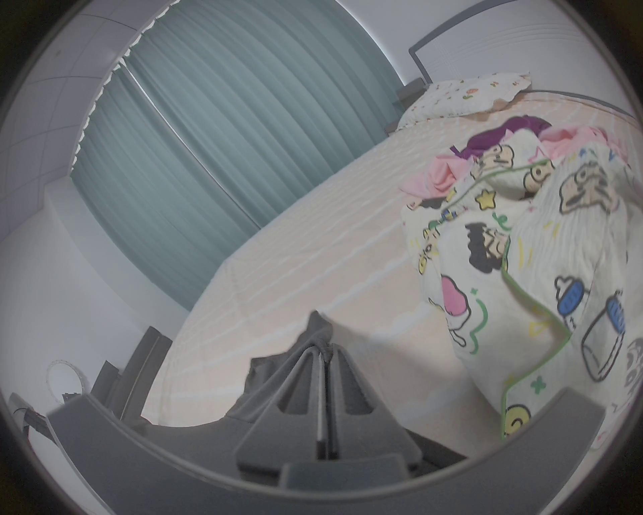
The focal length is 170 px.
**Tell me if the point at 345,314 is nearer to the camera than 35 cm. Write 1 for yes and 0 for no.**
1

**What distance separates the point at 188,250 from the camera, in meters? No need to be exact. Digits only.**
1.53

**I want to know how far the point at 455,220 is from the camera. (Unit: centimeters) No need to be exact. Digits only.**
12

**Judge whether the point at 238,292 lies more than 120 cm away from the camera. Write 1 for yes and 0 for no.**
0

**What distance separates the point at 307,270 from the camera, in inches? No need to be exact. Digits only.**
13

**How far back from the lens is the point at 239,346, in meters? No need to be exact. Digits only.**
0.29

